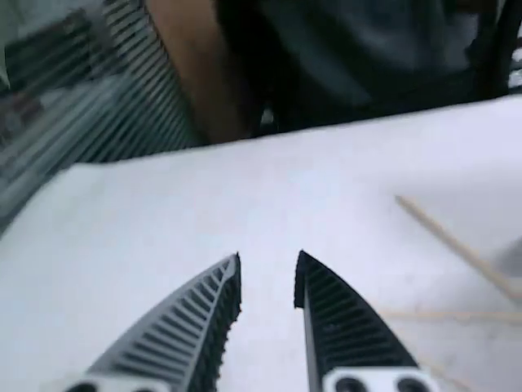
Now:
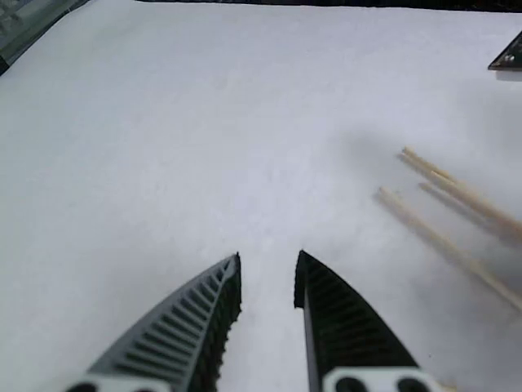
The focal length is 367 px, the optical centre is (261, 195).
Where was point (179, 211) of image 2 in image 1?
hidden
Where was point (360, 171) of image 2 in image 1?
hidden
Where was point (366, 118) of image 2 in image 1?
[303, 225]
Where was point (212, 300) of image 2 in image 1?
on the gripper
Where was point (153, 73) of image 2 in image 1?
[125, 226]
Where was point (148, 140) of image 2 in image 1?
[129, 286]
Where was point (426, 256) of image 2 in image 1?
hidden
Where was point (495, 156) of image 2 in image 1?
[405, 234]
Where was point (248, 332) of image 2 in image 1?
out of view
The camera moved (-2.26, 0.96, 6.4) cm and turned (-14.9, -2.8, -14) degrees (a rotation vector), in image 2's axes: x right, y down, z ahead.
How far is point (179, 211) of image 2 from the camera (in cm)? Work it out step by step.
Match in image 1: hidden, so can't triangulate
Depth ≈ 27.2 cm
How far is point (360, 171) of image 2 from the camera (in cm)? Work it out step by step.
Match in image 1: hidden, so can't triangulate
Depth ≈ 26.9 cm
